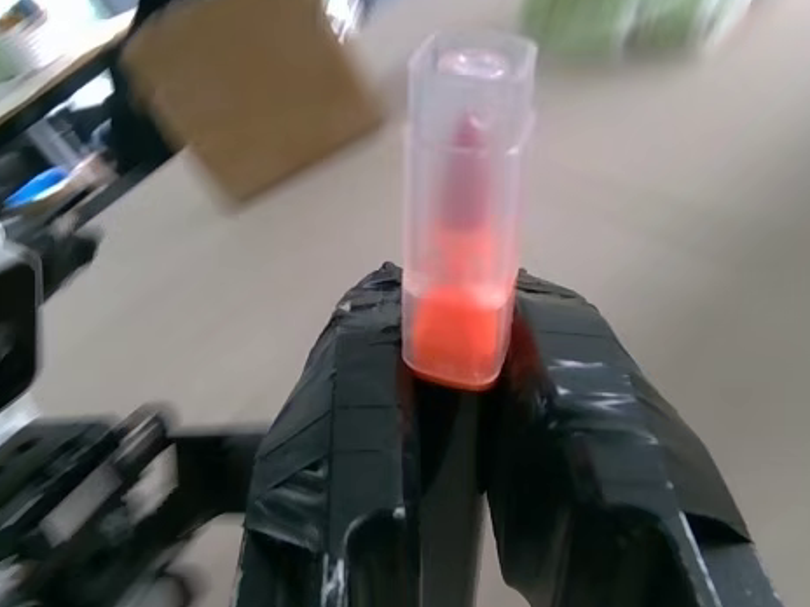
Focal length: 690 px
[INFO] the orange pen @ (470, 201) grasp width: 1.1 cm.
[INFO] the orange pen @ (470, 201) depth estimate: 6.3 cm.
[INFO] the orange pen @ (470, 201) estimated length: 3.4 cm.
